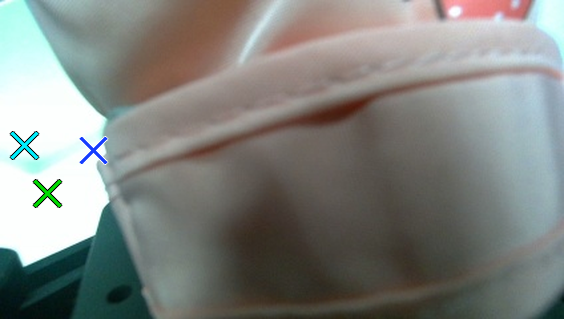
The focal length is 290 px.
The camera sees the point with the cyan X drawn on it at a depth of 31 centimetres.
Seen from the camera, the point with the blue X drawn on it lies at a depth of 31 centimetres.
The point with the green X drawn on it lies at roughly 29 centimetres from the camera.
